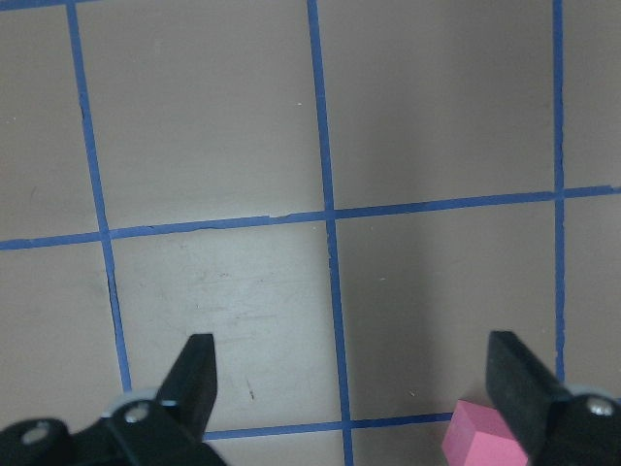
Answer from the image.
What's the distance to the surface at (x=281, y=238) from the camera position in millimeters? 479 mm.
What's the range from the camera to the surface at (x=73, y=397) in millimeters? 504 mm.
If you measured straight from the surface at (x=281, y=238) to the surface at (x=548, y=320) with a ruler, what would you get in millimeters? 301 mm.
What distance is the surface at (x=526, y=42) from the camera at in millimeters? 450 mm.
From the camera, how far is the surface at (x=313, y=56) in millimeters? 453 mm.
